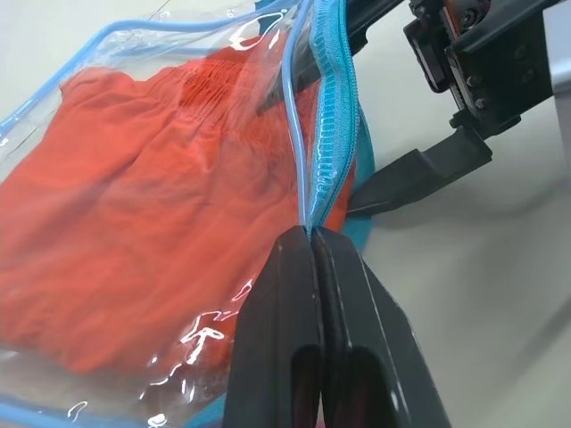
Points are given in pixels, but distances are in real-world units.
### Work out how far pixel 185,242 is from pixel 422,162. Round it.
approx. 11 cm

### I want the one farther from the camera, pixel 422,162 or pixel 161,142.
pixel 161,142

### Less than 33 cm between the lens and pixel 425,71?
yes

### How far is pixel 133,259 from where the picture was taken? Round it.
approx. 16 cm

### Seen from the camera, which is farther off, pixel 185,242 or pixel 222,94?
pixel 222,94

